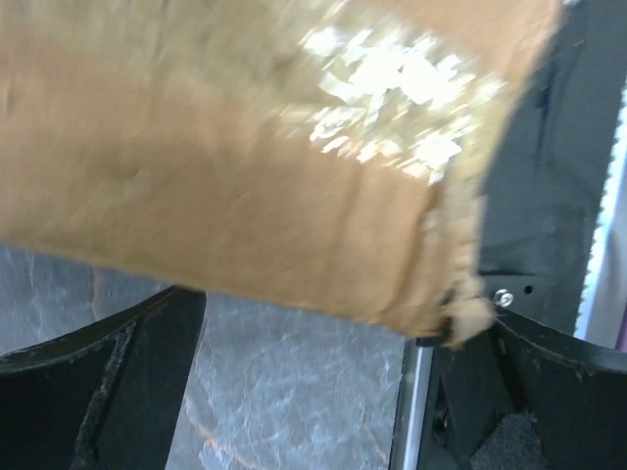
**Checking: how far is the spot at pixel (44, 365) from my camera right now? Use mm. Digits only.**
70

**Estimate the camera's range to the spot at pixel (445, 431). Use mm. Digits only.**
248

**Depth to the spot at pixel (563, 164), please. Use mm. Digits only.**
237

